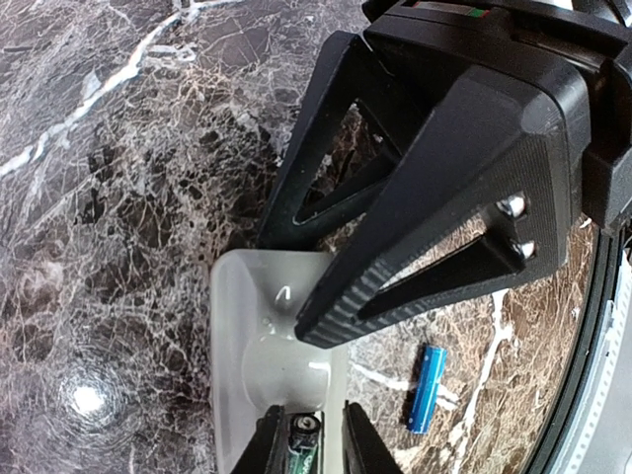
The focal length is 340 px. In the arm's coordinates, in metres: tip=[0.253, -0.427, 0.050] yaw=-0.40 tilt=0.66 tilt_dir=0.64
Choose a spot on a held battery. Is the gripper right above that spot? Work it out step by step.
Held battery: pixel (305, 430)
Going straight down, the gripper lands at: (309, 412)
Offset right in the image ≈ -0.002 m
Offset up in the image ≈ -0.006 m
Image right, in the arm's axes = (cos(yaw), sin(yaw)) = (cos(-0.40), sin(-0.40)) = (0.921, -0.389)
Image up, in the arm's axes = (-sin(yaw), cos(yaw)) = (0.389, 0.921)
Move = offset right × image right + offset up × image up = -0.002 × (0.921, -0.389) + (-0.006) × (0.389, 0.921) = (-0.004, -0.005) m
Goal = tip + move = (0.253, -0.427) + (-0.004, -0.005) = (0.249, -0.432) m
Length of the move = √((-0.004)² + (-0.005)²) = 0.006 m
Lined up (within 0.02 m)? 0.006 < 0.02, so yes
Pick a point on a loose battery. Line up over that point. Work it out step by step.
Loose battery: pixel (428, 388)
Going straight down, the gripper lands at: (309, 412)
Offset right in the image ≈ 0.066 m
Offset up in the image ≈ -0.009 m, ignoring height (the point only appears above the landing spot because of the viewpoint)
Image right, in the arm's axes = (cos(yaw), sin(yaw)) = (cos(-0.40), sin(-0.40)) = (0.921, -0.389)
Image up, in the arm's axes = (-sin(yaw), cos(yaw)) = (0.389, 0.921)
Move = offset right × image right + offset up × image up = 0.066 × (0.921, -0.389) + (-0.009) × (0.389, 0.921) = (0.057, -0.034) m
Goal = tip + move = (0.253, -0.427) + (0.057, -0.034) = (0.310, -0.461) m
Length of the move = √(0.057² + (-0.034)²) = 0.066 m
Lined up already (within 0.02 m)? 0.066 ≥ 0.02, so no
